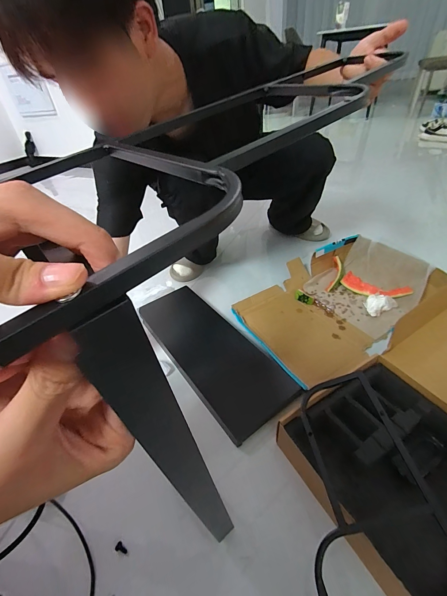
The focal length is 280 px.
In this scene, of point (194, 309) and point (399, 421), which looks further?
point (194, 309)

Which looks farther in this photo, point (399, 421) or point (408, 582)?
point (399, 421)

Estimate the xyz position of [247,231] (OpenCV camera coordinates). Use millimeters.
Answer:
(108, -294, 1234)

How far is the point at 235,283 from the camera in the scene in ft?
2.990

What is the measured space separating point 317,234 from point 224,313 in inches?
20.37

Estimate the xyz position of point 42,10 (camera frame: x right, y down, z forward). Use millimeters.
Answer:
(-206, -328, 317)

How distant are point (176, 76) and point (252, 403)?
64.5cm

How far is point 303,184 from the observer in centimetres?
80.1

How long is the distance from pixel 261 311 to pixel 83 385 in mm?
662

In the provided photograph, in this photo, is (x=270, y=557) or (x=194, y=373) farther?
(x=194, y=373)

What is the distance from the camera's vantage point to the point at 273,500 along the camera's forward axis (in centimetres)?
44.9

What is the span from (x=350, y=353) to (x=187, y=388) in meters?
0.387

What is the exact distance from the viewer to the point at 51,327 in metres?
0.096

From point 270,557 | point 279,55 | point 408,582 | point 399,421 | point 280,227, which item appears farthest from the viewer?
point 280,227

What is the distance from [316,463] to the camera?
0.424 meters

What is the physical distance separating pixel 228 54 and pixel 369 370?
27.04 inches

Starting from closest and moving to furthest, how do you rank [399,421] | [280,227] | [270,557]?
[270,557] < [399,421] < [280,227]

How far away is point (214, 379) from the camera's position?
620mm

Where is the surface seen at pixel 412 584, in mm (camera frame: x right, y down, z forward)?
(232, 353, 341)

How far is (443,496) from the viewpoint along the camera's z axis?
1.394ft

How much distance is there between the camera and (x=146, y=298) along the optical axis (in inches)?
32.91

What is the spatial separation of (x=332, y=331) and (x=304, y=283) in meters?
0.192

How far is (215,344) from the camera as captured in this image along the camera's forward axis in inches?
26.88
